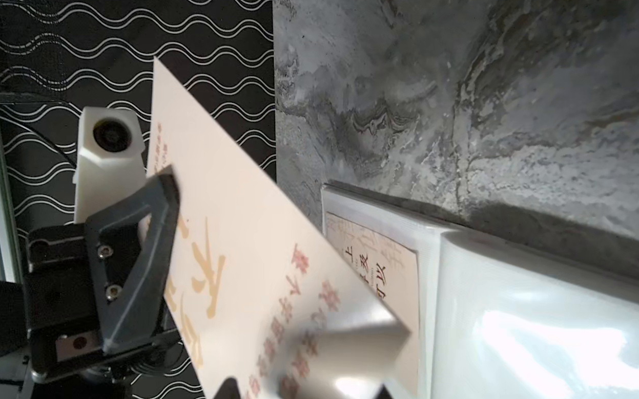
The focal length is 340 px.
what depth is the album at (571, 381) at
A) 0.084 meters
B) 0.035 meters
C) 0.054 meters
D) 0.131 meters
D
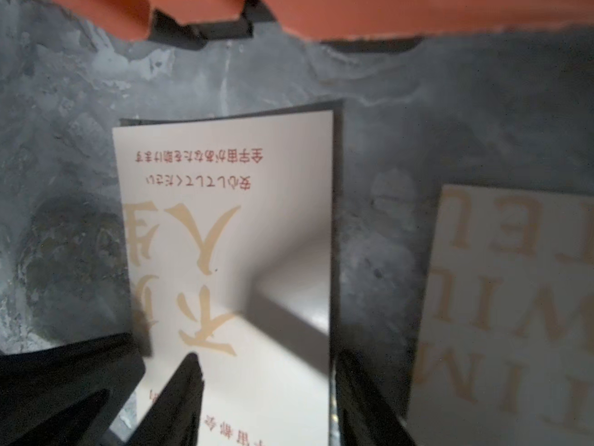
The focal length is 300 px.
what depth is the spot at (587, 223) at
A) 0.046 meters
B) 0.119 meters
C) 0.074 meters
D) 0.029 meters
C
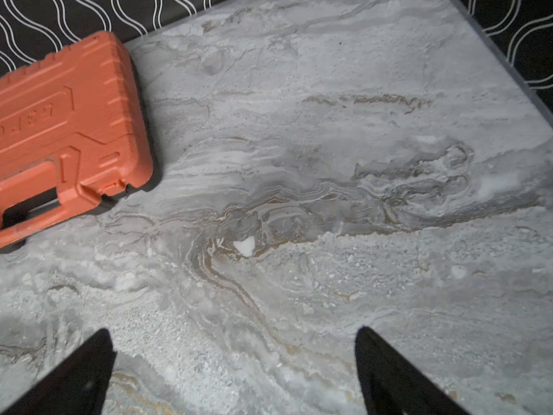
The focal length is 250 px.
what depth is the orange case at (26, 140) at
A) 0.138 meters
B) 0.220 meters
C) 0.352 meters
B
